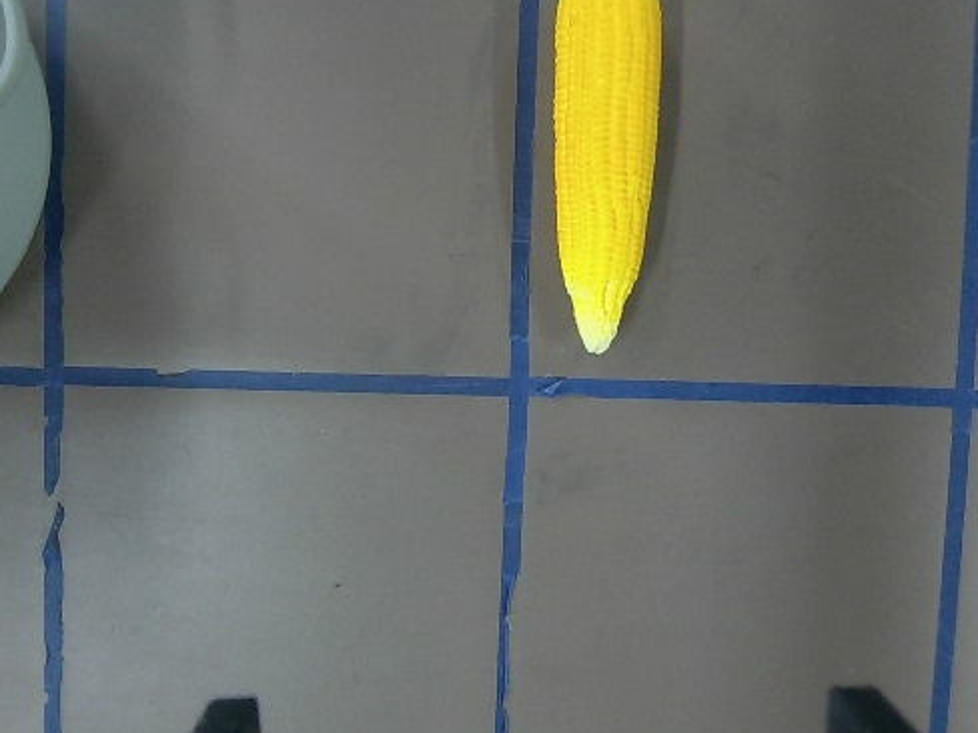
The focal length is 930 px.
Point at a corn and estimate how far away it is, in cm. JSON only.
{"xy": [610, 7], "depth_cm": 43.5}
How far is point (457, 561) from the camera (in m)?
0.498
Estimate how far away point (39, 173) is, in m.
0.440
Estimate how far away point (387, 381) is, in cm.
49.0
